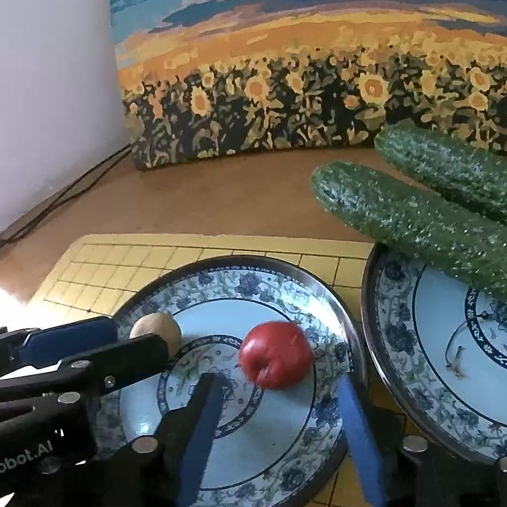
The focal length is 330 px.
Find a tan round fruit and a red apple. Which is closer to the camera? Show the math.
Tan round fruit: at (160, 324), depth ≈ 15.9 cm
Red apple: at (277, 358), depth ≈ 13.4 cm
Compare the depths: 13.4 < 15.9
Answer: red apple
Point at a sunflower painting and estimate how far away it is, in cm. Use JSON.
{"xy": [247, 40], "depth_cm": 24.8}
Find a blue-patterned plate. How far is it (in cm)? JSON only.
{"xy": [280, 443], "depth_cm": 12.9}
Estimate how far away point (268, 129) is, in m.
0.296
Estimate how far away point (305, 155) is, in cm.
29.5
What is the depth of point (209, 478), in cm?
12.4
